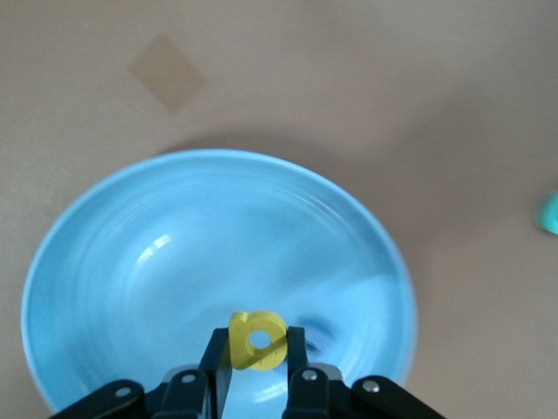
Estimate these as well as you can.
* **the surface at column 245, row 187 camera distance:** 0.181 metres
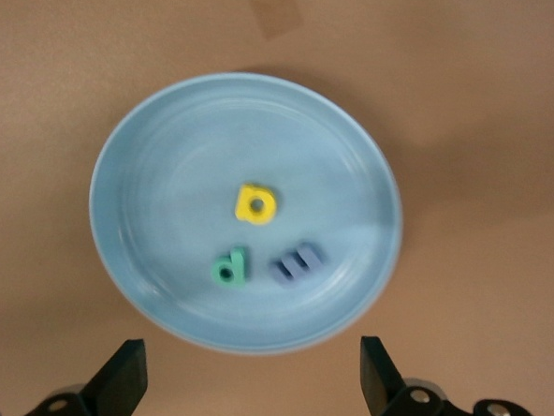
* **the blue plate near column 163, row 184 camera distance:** 0.243 metres
